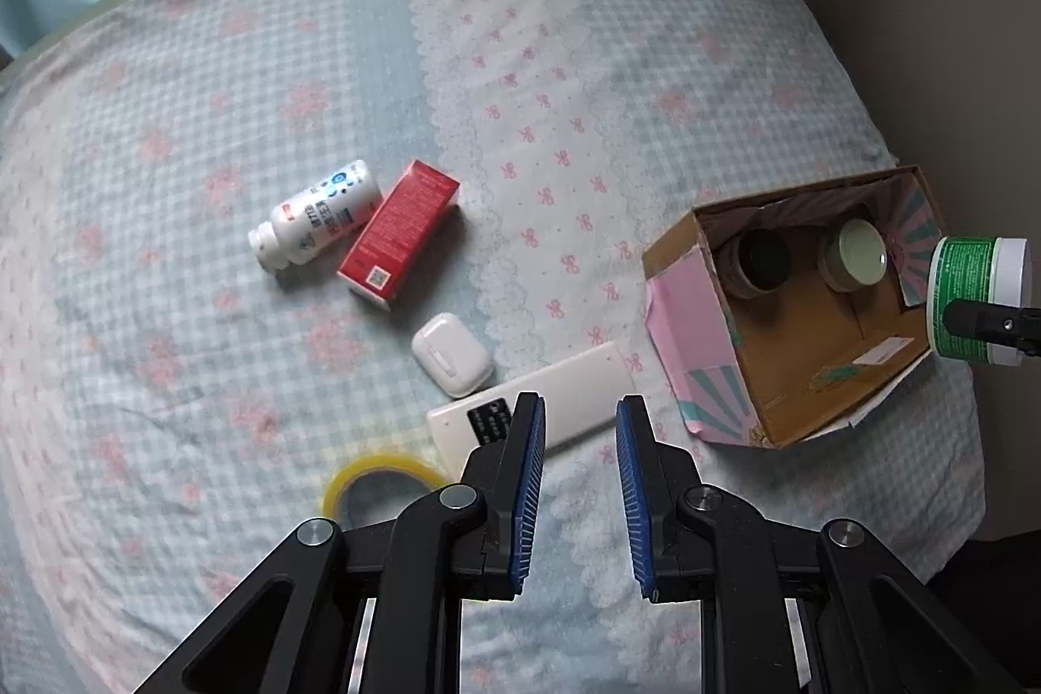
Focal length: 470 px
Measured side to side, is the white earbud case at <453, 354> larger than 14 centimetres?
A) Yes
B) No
B

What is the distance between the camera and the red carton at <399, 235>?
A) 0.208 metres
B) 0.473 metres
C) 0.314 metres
C

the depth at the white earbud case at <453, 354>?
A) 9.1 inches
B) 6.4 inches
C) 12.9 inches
C

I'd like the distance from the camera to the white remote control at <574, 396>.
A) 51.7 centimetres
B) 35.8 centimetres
B

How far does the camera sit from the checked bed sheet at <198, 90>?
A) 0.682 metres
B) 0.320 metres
B

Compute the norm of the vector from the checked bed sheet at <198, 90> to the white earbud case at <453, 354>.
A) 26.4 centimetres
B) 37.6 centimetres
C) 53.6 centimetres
B

